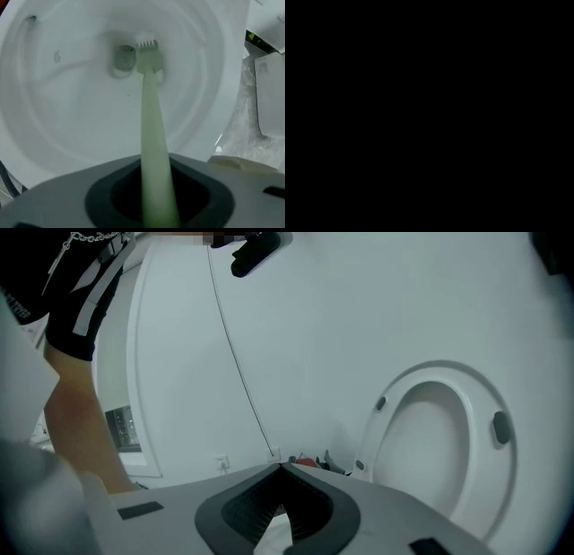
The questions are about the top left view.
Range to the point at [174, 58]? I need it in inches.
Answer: 8.3 in
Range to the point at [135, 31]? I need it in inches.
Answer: 10.3 in
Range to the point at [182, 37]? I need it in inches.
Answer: 7.8 in
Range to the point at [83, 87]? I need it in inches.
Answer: 8.2 in
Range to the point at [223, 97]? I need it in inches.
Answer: 4.8 in
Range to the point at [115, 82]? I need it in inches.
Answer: 10.6 in
